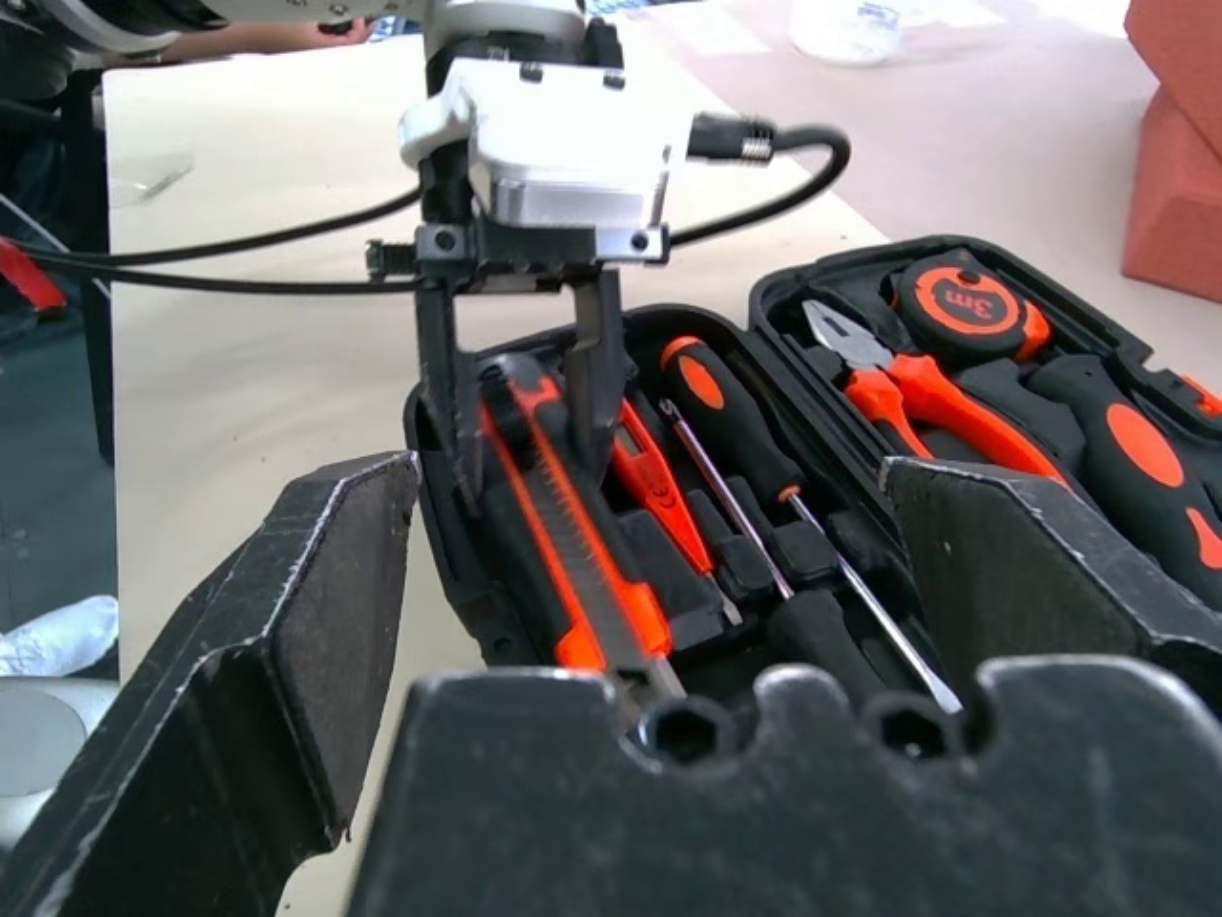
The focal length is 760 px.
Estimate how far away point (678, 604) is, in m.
0.230
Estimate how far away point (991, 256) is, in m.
0.350
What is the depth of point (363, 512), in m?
0.081
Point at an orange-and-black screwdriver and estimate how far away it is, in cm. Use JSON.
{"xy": [566, 554], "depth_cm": 22.0}
